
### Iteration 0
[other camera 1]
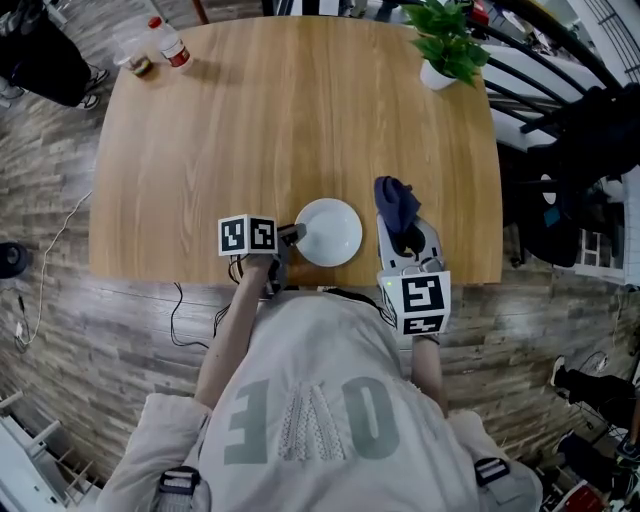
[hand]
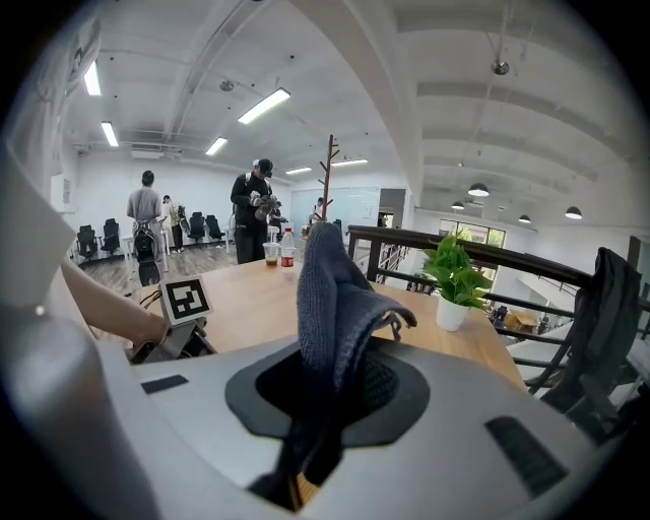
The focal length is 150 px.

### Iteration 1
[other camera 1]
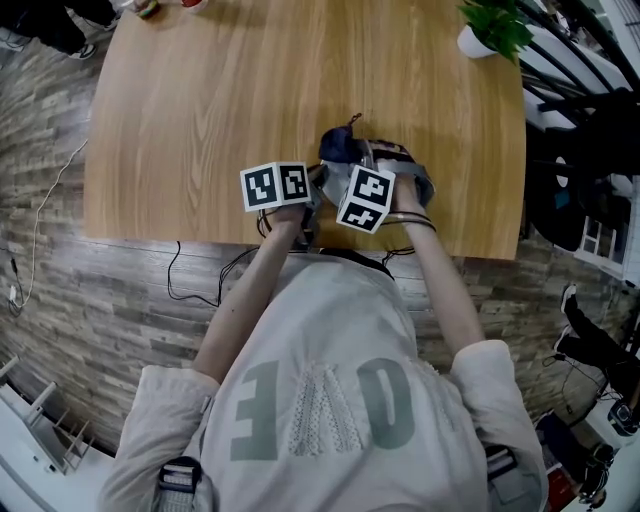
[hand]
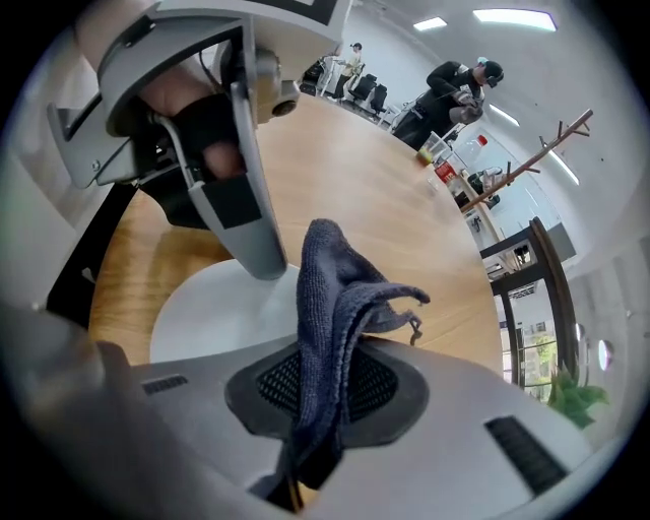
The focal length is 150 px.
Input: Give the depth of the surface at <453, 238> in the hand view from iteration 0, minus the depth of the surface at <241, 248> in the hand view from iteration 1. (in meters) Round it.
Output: 0.3 m
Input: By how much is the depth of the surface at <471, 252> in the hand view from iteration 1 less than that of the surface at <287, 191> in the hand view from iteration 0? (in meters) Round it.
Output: 5.5 m
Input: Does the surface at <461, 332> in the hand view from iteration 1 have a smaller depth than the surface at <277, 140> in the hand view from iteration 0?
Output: yes
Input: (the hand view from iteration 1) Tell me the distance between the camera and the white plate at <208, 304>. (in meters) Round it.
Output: roughly 0.1 m
